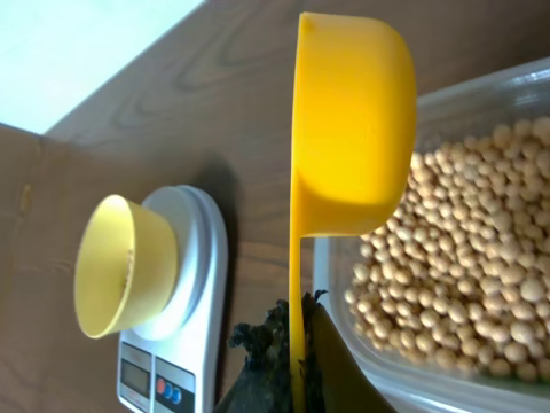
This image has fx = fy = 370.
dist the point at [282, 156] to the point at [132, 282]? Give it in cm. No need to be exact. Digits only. 15
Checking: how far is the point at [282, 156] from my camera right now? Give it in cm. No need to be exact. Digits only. 31
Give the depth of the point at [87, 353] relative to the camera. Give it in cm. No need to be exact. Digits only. 50
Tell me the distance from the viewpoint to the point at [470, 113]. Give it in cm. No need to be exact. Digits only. 14
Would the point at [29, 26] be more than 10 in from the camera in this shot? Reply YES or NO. YES.
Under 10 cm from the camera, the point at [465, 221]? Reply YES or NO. NO.
